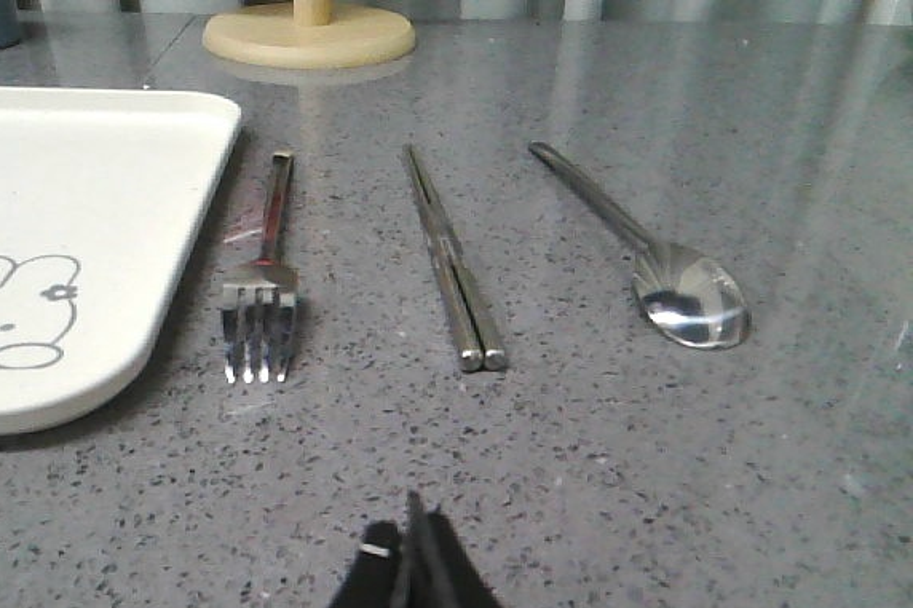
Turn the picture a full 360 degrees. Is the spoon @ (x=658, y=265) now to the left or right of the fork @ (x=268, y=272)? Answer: right
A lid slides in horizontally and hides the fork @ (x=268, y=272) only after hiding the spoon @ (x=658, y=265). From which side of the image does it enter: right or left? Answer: right
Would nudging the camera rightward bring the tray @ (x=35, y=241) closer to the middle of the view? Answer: no
